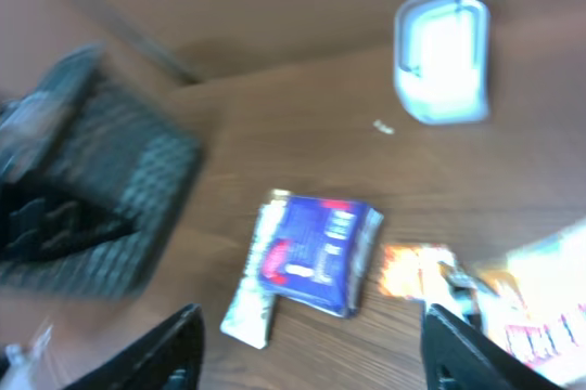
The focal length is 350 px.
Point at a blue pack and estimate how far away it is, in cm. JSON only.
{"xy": [313, 267], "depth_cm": 39.9}
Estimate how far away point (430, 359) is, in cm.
8.8
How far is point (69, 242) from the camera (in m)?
0.255
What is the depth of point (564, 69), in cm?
38.3
